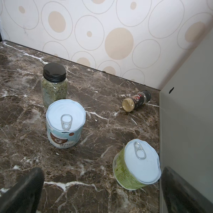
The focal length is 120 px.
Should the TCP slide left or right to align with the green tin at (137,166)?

right

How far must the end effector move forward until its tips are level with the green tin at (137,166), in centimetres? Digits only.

8.3

